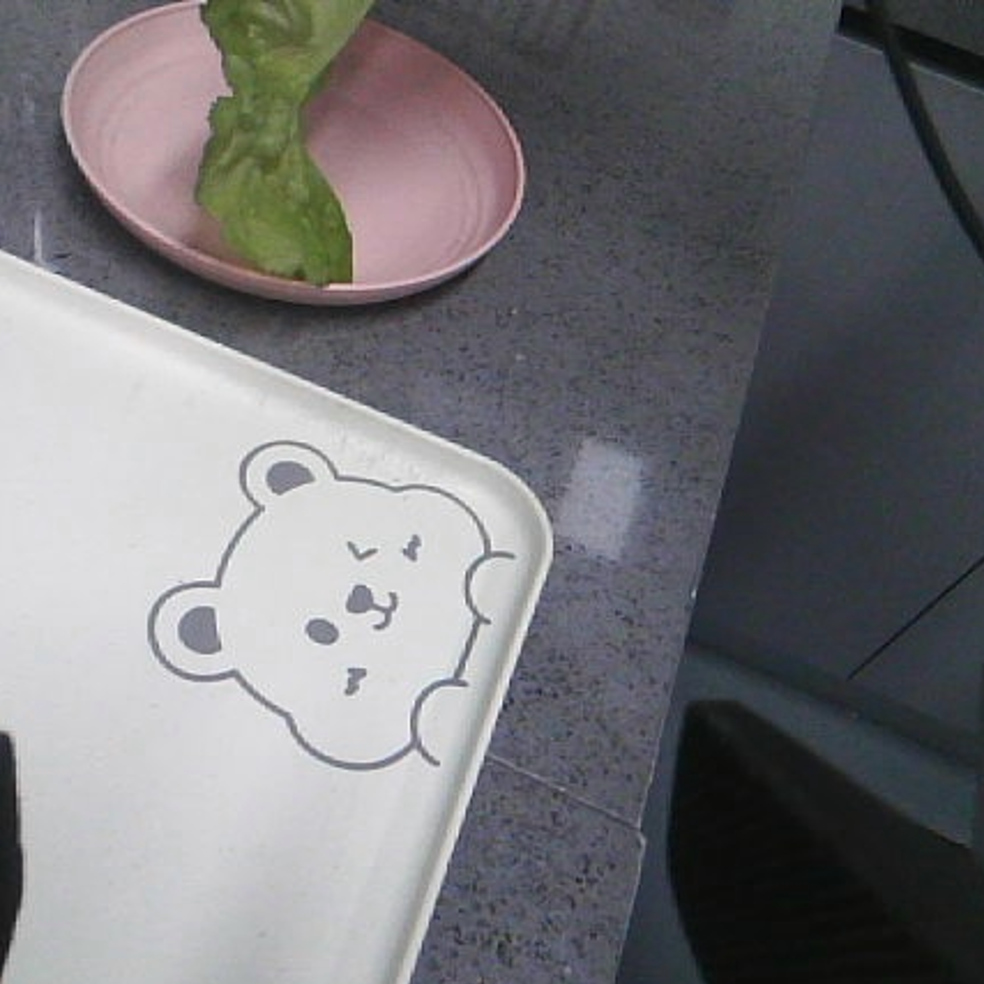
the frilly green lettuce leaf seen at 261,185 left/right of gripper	left
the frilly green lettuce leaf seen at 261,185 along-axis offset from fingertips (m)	0.34
